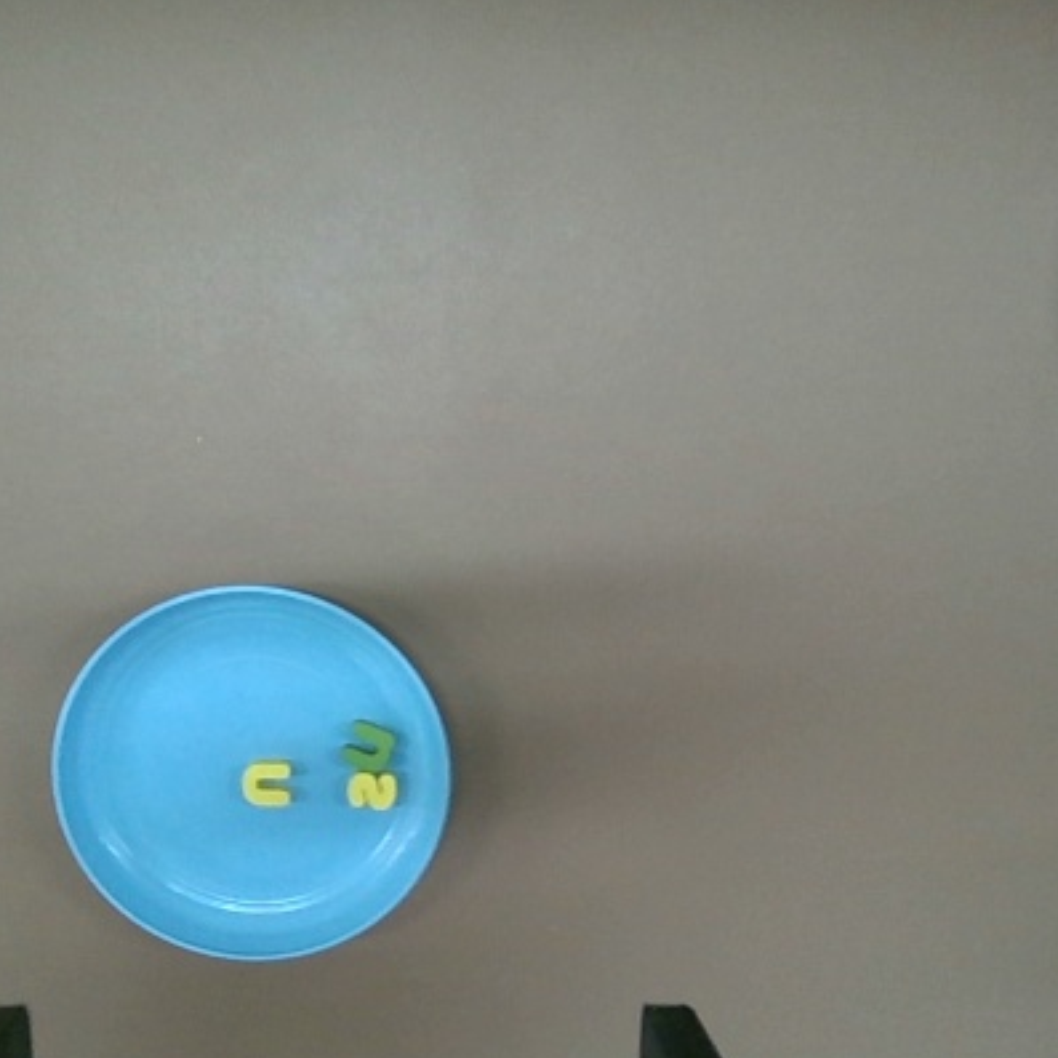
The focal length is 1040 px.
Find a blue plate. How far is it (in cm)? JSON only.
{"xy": [222, 680], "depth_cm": 52.7}
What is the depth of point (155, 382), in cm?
50.1
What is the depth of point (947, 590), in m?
0.53
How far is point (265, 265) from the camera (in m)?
0.49
